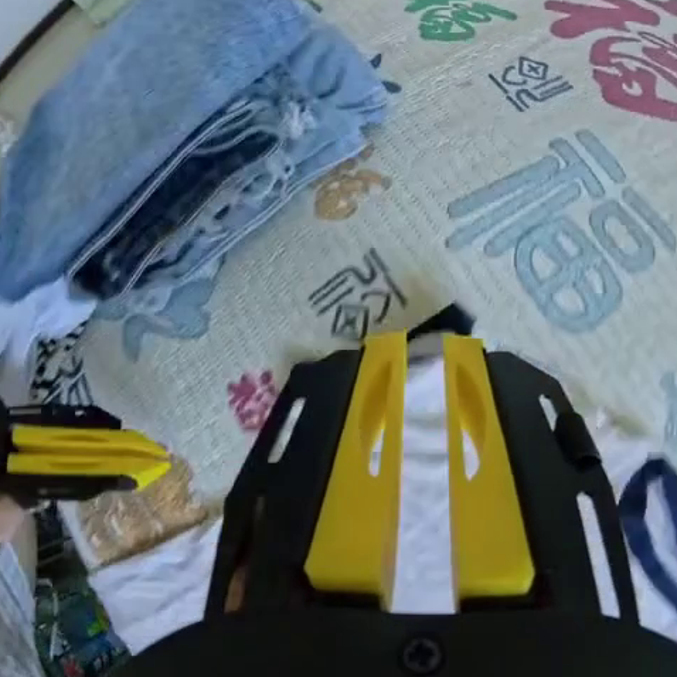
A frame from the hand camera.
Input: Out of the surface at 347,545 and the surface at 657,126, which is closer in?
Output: surface at 347,545
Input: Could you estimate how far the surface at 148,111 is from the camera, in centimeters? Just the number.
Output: 19.9
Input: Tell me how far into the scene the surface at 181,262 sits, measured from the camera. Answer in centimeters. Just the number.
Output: 28.8
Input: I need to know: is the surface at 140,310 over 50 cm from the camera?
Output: No
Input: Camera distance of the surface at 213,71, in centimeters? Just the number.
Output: 18.9
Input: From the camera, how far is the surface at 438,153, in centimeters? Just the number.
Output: 27.9
